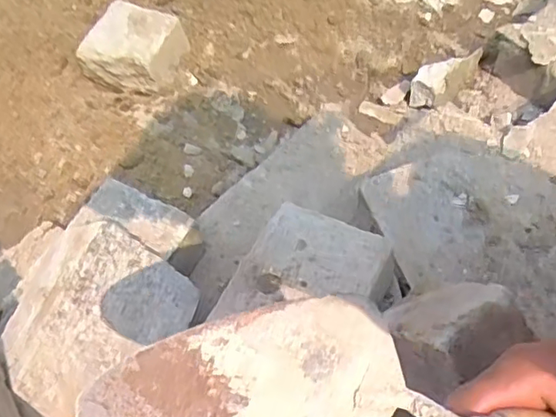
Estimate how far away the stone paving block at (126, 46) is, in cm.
78.1
